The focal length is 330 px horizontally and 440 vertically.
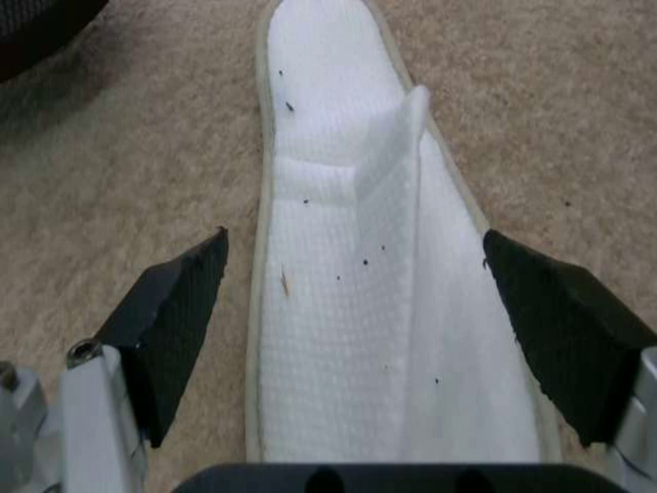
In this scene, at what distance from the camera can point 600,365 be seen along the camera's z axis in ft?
0.24

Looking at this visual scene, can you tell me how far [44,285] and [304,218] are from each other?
135 mm

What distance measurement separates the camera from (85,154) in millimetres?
199

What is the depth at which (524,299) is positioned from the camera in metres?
0.10

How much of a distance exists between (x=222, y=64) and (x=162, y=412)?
7.68 inches

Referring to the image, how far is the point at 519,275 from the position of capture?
0.10 metres

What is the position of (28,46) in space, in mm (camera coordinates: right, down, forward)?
(-194, -97, 208)

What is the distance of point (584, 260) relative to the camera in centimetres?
14.1

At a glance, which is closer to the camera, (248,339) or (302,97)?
(248,339)

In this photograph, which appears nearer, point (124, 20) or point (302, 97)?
point (302, 97)

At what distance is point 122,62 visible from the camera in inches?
9.25

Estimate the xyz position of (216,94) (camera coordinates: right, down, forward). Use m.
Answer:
(-0.073, -0.074, 0.211)

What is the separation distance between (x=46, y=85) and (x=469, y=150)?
0.30m

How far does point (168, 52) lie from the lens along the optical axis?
0.23 metres

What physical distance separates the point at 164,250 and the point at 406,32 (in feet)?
0.59

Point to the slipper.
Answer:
(356, 294)

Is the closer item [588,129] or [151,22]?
[588,129]

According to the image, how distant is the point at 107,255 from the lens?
16.6 cm
